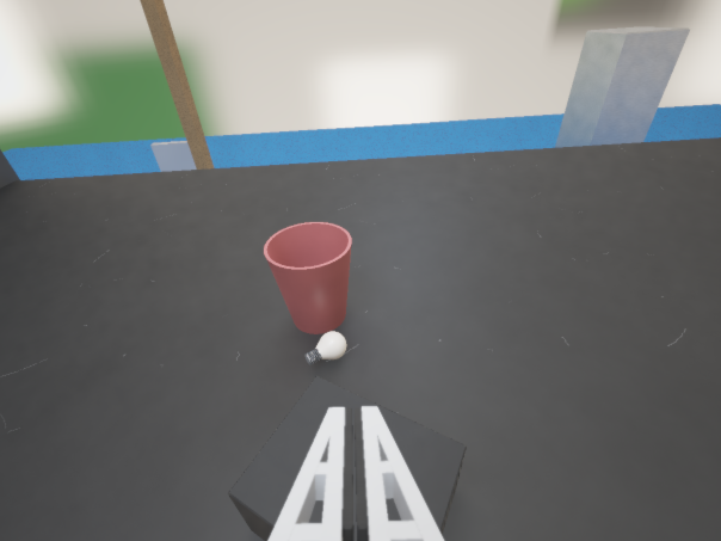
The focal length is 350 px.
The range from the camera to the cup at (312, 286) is 31.3cm.
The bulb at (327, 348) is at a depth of 32.1cm.
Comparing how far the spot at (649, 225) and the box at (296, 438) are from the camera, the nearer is the box at (296, 438).
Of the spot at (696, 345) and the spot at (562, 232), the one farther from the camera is the spot at (562, 232).
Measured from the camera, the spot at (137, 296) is 42.9cm away.
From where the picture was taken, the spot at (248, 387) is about 31.6cm away.
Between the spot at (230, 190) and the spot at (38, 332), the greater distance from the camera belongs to the spot at (230, 190).
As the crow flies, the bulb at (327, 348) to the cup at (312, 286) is 6.0cm.
